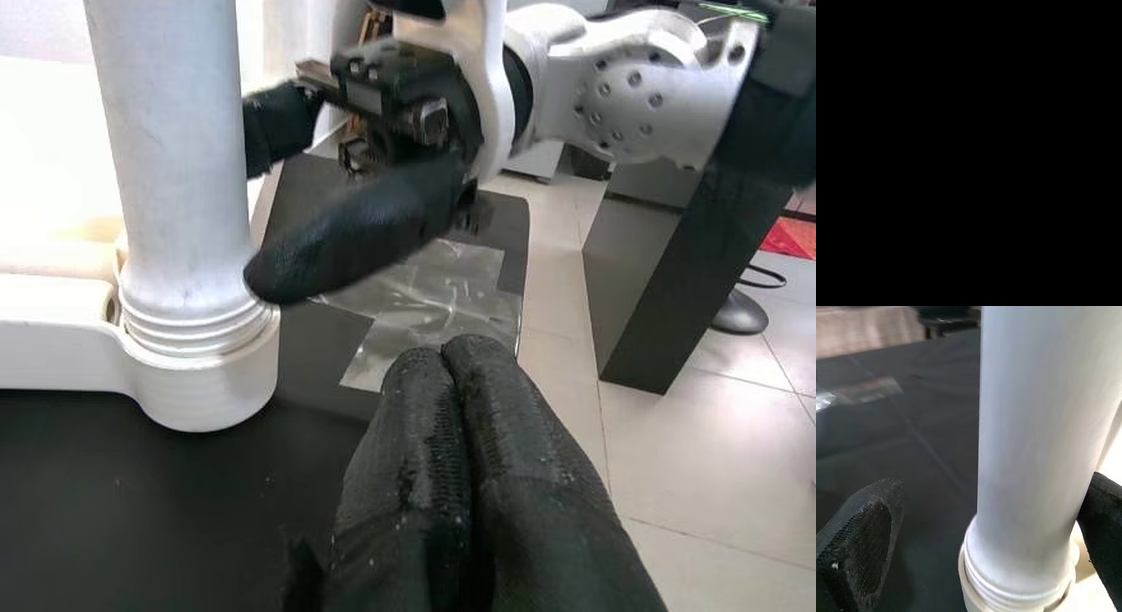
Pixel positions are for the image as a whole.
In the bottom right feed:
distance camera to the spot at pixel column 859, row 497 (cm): 7.7
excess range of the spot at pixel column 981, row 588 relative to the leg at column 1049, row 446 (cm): 3.3
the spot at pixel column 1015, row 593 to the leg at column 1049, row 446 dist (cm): 5.8
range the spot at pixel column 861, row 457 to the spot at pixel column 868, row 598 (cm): 24.0
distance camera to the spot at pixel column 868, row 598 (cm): 7.1
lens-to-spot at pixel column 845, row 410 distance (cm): 35.7
